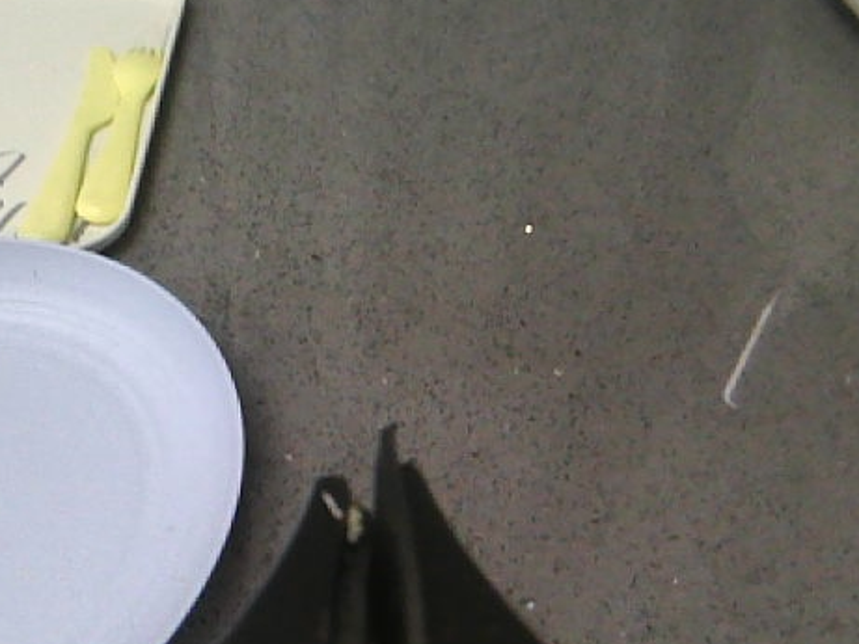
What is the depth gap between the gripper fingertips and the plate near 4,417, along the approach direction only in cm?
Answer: 22 centimeters
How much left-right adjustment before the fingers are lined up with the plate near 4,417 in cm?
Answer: Left 14 centimeters
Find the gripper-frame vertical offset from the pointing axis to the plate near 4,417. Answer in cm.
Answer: Down 10 centimeters
